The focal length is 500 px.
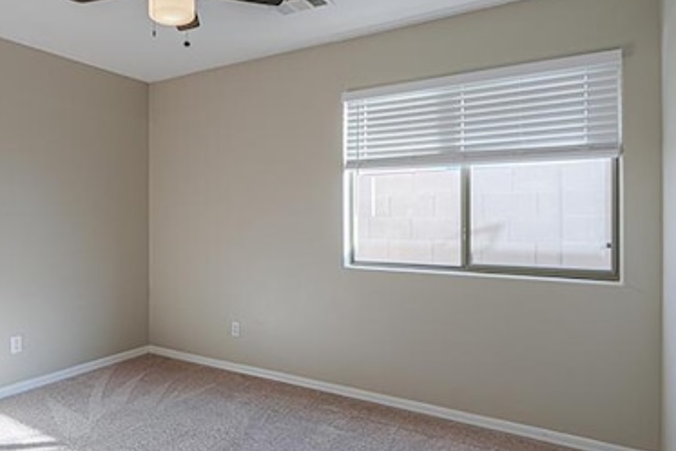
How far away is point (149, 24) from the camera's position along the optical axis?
10.4ft

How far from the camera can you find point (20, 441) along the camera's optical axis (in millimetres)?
2653

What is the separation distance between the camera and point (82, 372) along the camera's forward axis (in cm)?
383

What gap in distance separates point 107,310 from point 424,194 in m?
2.81

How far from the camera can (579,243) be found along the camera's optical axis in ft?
10.5

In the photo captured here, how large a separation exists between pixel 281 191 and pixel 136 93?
5.76ft

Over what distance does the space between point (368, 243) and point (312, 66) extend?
1.41 m

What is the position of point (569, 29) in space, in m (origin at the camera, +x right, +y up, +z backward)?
(1.27, 1.11, -3.10)

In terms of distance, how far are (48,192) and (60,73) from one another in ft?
3.17

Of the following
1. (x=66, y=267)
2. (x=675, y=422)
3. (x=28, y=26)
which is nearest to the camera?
(x=675, y=422)

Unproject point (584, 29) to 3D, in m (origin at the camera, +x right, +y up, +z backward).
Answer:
(1.33, 1.10, -3.07)

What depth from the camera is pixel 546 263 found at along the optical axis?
3.26m

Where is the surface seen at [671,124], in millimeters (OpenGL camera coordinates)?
(1492, 471, -2617)

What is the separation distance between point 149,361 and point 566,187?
3478 millimetres

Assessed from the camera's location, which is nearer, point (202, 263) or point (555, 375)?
point (555, 375)

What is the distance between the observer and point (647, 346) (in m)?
2.97

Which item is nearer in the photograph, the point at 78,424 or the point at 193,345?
the point at 78,424

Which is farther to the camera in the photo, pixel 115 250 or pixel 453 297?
pixel 115 250

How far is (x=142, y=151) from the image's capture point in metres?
4.45

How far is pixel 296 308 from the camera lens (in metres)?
3.91

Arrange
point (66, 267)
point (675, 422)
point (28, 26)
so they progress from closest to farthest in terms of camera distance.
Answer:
point (675, 422) < point (28, 26) < point (66, 267)

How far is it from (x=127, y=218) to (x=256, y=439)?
2.39m

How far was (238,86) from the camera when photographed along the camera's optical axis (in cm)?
409
